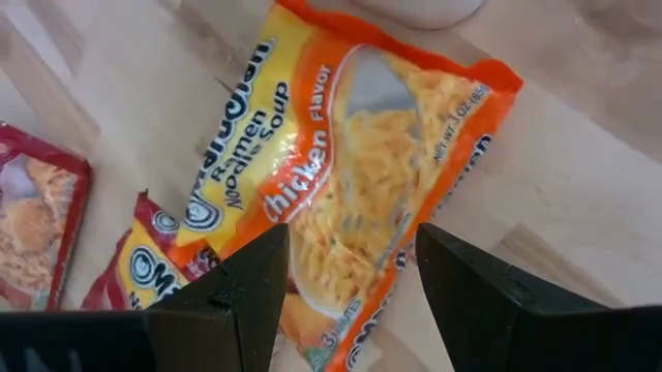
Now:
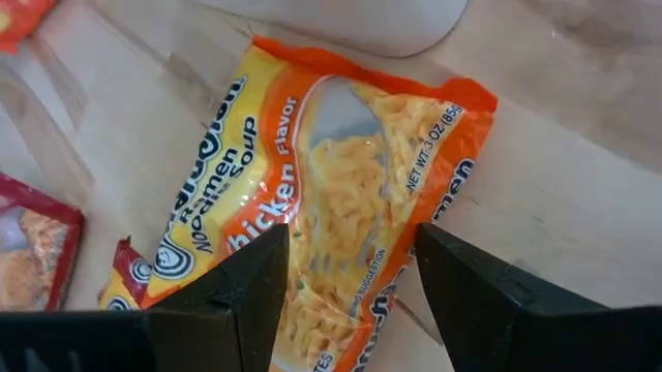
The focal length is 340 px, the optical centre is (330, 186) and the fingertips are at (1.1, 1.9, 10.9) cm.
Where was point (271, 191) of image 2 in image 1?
[303, 155]
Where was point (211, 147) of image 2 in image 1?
[238, 108]
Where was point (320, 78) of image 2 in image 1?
[353, 47]
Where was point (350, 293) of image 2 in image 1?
[379, 249]
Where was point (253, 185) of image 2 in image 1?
[285, 148]
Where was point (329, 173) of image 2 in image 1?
[364, 142]
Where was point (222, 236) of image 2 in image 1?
[259, 195]
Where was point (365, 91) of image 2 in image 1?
[399, 65]
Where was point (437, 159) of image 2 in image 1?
[461, 134]
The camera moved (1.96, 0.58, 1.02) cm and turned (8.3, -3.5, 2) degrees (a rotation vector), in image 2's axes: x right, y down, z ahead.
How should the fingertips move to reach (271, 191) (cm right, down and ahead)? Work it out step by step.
Match in image 1: (303, 155)
Lens distortion: small
Corrected for the turn = (303, 155) rotated by (-8.3, 3.5, -2) degrees = (324, 205)
Disparity in x = 324 − 271 = 53 px
Pixels from centre = 324 − 330 = -6 px
Depth = (focal length × move right − pixels from centre × move ahead) / disparity = (340 × 1.96 − (-6) × 1.02) / 53 = (666.4 − (-6.12)) / 53 = 672.52 / 53 = 12.7 cm
Right of the camera = (x − centre x) × depth / focal length = (271 − 330) × 12.7 / 340 = -2.2 cm
Down from the camera = (y − centre y) × depth / focal length = (191 − 186) × 12.7 / 340 = 0.2 cm
From the fingertips = (right, down, depth) − fingertips = (-2.2, 0.2, 12.7) − (1.1, 1.9, 10.9) = (-3.3, -1.7, 1.8) cm
Is that point where the fingertips would close? no
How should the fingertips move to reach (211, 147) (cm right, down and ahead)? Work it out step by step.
Match in image 1: (238, 108)
Lens distortion: small
Corrected for the turn = (238, 108) rotated by (-8.3, 3.5, -2) degrees = (260, 162)
Disparity in x = 260 − 211 = 49 px
Pixels from centre = 260 − 330 = -70 px
Depth = (focal length × move right − pixels from centre × move ahead) / disparity = (340 × 1.96 − (-70) × 1.02) / 49 = (666.4 − (-71.4)) / 49 = 737.8 / 49 = 15.1 cm
Right of the camera = (x − centre x) × depth / focal length = (211 − 330) × 15.1 / 340 = -5.3 cm
Down from the camera = (y − centre y) × depth / focal length = (147 − 186) × 15.1 / 340 = -1.7 cm
From the fingertips = (right, down, depth) − fingertips = (-5.3, -1.7, 15.1) − (1.1, 1.9, 10.9) = (-6.4, -3.6, 4.2) cm
Is that point where the fingertips would close? no
